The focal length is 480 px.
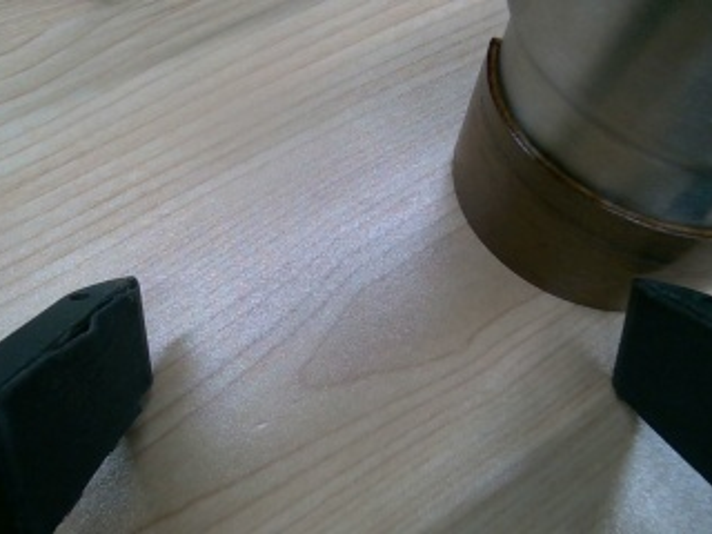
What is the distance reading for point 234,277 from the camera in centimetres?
10.7

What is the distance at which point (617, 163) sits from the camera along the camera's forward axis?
77mm

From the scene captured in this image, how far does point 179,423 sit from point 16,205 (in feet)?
0.22

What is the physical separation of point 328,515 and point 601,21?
3.48 inches

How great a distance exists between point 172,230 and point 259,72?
0.05 meters

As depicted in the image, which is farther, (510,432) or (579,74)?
(510,432)

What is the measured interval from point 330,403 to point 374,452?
1.3cm

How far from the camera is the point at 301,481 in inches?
3.54

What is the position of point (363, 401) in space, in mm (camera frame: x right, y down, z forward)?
(1, 27, 97)

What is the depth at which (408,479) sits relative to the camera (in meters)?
0.09

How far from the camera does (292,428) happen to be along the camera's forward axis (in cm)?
9.4

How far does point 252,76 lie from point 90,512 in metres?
0.11

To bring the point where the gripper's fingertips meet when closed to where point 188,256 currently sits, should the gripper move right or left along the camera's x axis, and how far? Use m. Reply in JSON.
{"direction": "left", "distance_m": 0.043}

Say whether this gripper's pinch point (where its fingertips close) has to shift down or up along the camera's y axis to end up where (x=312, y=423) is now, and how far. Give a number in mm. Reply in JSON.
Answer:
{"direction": "down", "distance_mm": 23}

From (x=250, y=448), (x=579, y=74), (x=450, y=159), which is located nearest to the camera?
(x=579, y=74)

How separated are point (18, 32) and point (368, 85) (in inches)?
4.11

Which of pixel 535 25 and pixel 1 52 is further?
pixel 1 52

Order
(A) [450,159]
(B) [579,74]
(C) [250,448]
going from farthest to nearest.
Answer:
(A) [450,159] > (C) [250,448] > (B) [579,74]

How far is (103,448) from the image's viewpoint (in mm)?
71

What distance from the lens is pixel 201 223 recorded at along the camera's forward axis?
0.11 meters

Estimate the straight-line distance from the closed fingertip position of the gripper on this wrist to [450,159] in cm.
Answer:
4.1

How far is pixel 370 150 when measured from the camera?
0.407 ft

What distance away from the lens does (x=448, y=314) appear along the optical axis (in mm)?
106

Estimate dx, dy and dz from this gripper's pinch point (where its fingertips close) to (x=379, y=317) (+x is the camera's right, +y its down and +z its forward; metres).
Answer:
(0.001, 0.003, -0.009)

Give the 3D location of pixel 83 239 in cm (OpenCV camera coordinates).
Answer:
(-6.3, -0.6, 10.9)

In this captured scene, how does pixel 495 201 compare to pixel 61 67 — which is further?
pixel 61 67

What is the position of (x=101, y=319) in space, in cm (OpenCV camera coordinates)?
(-3.8, 0.8, 7.0)
